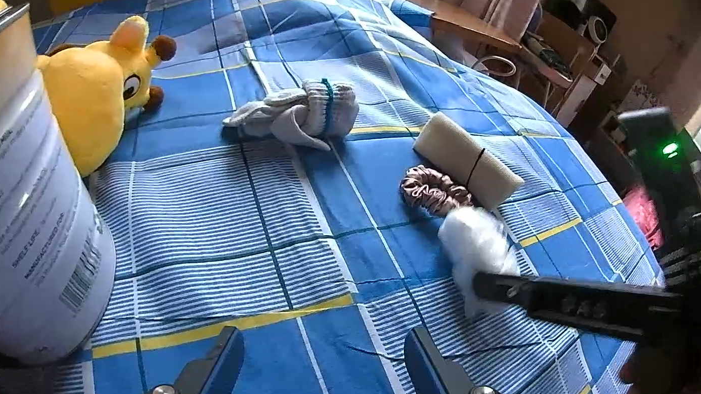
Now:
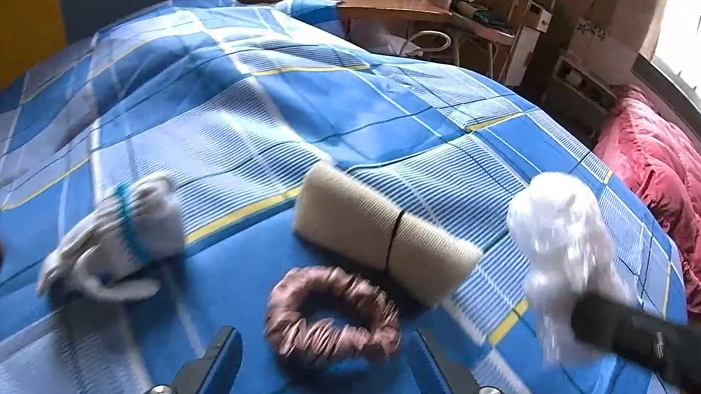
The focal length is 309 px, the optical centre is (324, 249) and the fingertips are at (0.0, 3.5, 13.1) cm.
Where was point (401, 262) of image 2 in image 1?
[478, 177]
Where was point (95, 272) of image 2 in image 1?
[298, 123]
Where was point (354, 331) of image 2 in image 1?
[454, 200]
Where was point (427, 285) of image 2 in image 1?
[490, 195]
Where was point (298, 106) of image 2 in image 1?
[413, 81]
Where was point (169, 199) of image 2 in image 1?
[356, 99]
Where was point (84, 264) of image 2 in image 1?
[294, 113]
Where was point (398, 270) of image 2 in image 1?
[474, 183]
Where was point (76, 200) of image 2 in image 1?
[242, 86]
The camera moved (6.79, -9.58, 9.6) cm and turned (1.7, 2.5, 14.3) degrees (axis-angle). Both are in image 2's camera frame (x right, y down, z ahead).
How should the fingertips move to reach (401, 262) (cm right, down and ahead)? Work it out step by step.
In image 1: (478, 177)
Lens distortion: too large to triangulate
Depth by eye ~ 15.8 cm
Right of the camera = (x - centre x) * depth / focal length = (401 - 324) * 15.8 / 309 = 3.9 cm
Down from the camera = (y - centre y) * depth / focal length = (262 - 249) * 15.8 / 309 = 0.7 cm
Offset = (right, down, depth) - fingertips = (3.9, 0.7, 15.8) - (0.0, 3.5, 13.1) = (3.9, -2.8, 2.7) cm
Between the fingers? no
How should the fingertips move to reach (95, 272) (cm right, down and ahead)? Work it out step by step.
In image 1: (298, 123)
Lens distortion: too large to triangulate
Depth by eye ~ 13.0 cm
Right of the camera ~ -12.0 cm
Down from the camera ~ 1.2 cm
Offset = (right, down, depth) - fingertips = (-12.0, 1.2, 13.0) - (0.0, 3.5, 13.1) = (-12.0, -2.3, -0.1) cm
Between the fingers? no
